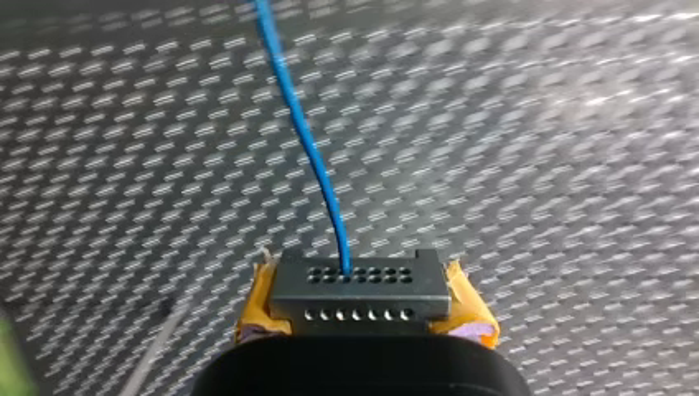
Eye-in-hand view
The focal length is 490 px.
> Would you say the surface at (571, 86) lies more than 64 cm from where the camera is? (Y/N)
N
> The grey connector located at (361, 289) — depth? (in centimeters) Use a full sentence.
The grey connector located at (361, 289) sits 12.4 cm from the camera.
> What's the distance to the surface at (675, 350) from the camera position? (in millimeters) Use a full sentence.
The depth of the surface at (675, 350) is 342 mm.
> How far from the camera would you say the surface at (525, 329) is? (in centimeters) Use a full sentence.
The surface at (525, 329) appears at a camera distance of 34.7 cm.
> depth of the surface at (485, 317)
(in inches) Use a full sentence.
From the viewpoint of this photo, the surface at (485, 317) is 4.8 in away.
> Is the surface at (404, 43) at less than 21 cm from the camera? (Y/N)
N
